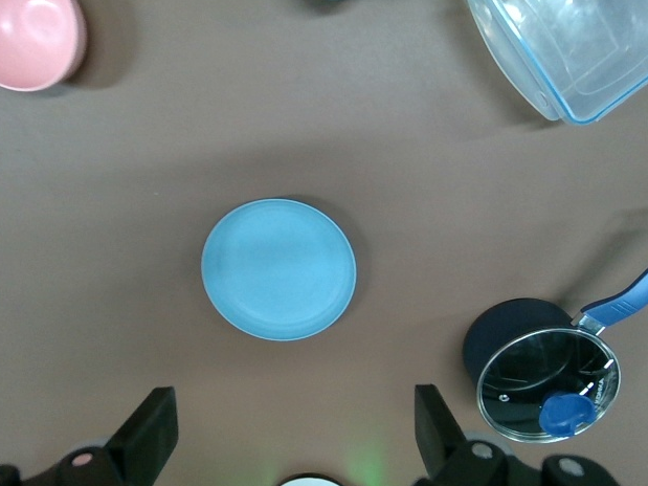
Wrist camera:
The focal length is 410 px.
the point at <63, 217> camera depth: 532 mm
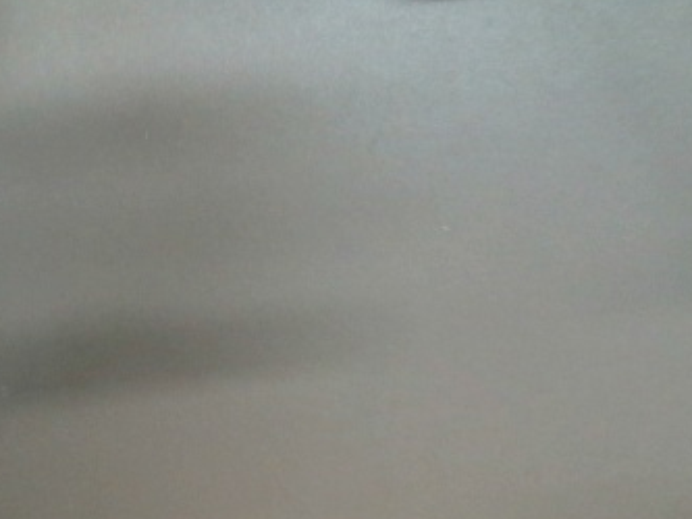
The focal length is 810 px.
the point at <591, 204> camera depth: 406 mm
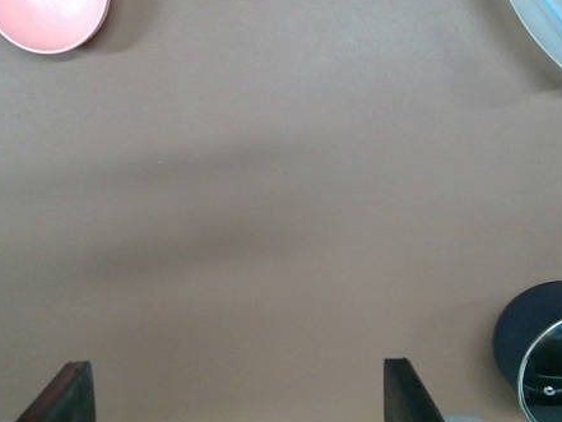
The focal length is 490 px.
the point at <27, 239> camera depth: 615 mm
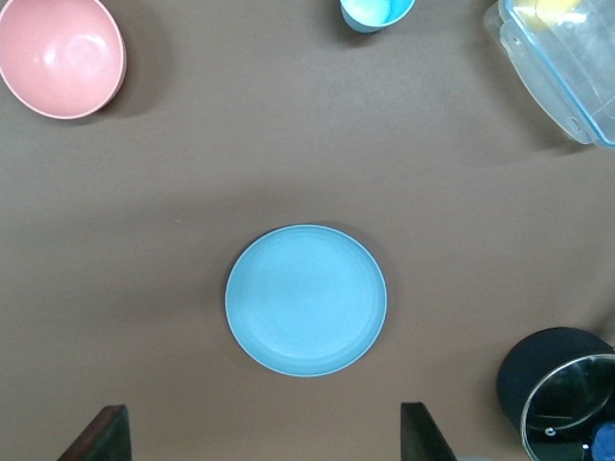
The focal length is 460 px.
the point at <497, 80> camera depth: 534 mm
